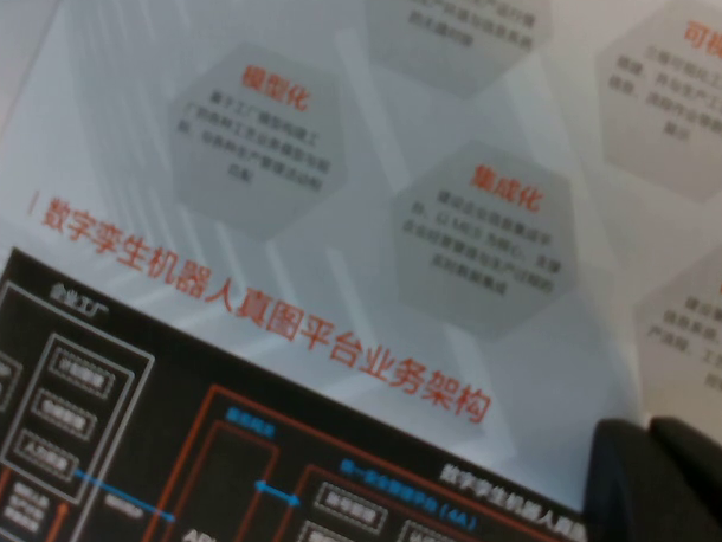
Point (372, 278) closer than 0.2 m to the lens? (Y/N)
Y.
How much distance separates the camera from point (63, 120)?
Around 0.140 m.
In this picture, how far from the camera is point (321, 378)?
Around 0.131 m.
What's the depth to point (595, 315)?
Around 0.127 m.
